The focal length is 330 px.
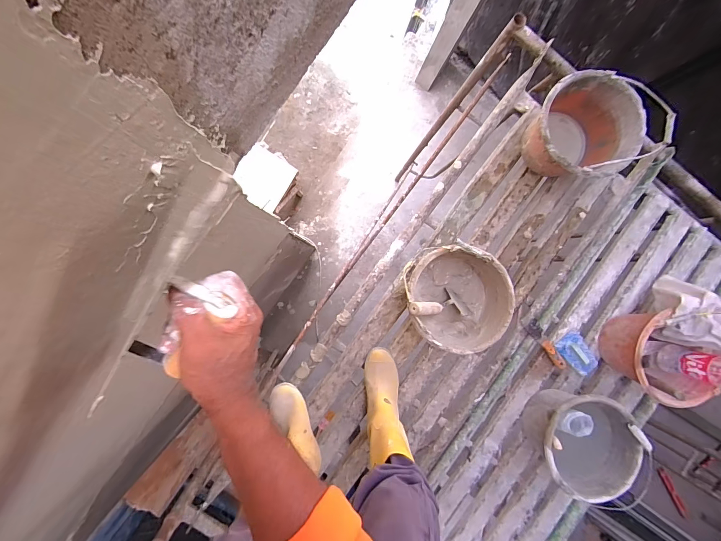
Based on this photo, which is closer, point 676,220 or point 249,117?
point 249,117

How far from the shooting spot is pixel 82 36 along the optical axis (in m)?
0.148

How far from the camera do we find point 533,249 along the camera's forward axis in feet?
3.518

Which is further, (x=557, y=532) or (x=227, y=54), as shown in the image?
(x=557, y=532)

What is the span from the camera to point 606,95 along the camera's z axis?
91.9cm

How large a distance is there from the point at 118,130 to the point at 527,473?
132.4cm

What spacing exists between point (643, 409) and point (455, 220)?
88.5 centimetres

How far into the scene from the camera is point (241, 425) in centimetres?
29.1

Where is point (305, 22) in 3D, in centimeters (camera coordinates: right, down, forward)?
(-5.4, -24.2, 32.3)

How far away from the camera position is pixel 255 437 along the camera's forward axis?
0.950 ft

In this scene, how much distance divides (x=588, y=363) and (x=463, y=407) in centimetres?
42.1

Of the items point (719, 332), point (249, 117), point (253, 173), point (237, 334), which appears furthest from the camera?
point (253, 173)

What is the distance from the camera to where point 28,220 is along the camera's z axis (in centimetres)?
18.2

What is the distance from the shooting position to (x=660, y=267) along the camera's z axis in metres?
1.130

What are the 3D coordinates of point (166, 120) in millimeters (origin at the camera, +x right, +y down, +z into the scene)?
(-134, -103, 227)

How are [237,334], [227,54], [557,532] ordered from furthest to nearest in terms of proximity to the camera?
[557,532]
[237,334]
[227,54]

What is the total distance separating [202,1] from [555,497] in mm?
1433

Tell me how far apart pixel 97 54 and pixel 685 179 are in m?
1.683

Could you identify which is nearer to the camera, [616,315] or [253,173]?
[616,315]

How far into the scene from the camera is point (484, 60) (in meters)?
1.251

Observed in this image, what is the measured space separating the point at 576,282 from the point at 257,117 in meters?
1.124

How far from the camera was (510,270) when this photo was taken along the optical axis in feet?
3.481

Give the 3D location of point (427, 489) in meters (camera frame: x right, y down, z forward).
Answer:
(0.128, 0.419, 0.633)
